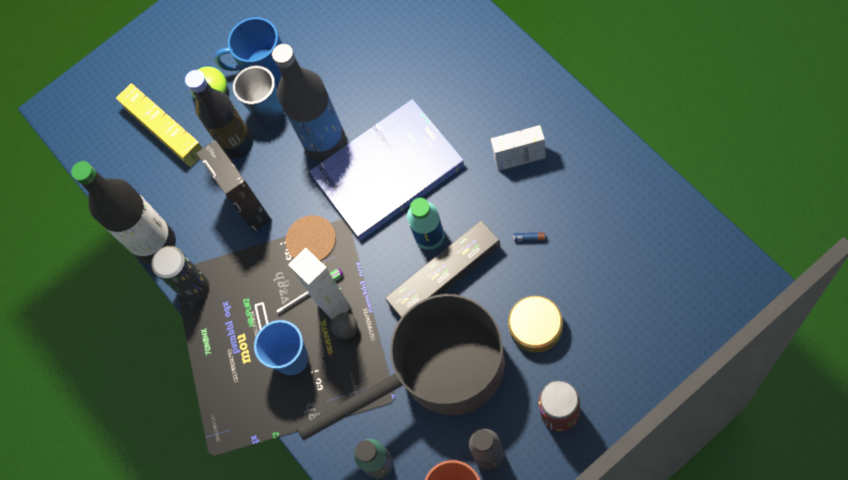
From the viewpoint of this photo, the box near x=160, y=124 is 1.91 m away.
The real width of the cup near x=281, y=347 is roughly 0.09 m.
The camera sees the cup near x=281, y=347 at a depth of 1.77 m.
